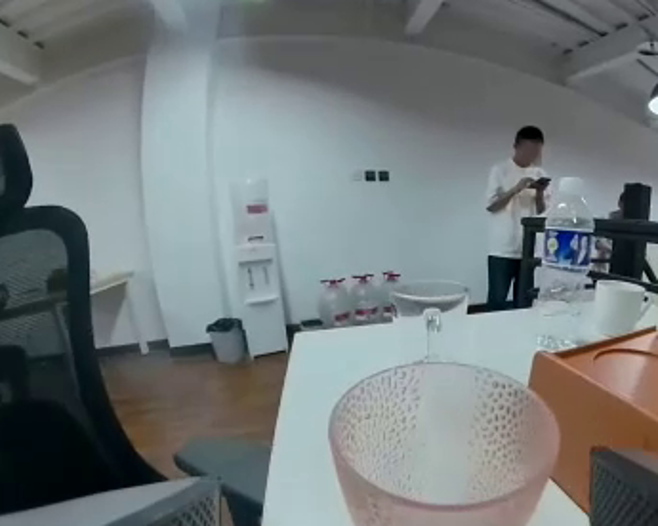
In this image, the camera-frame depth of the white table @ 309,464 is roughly 175 mm.
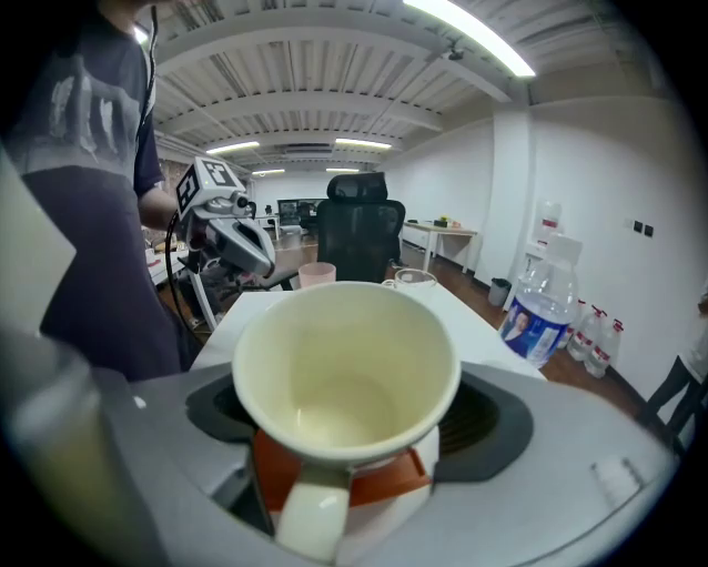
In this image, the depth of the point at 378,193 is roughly 768 mm.
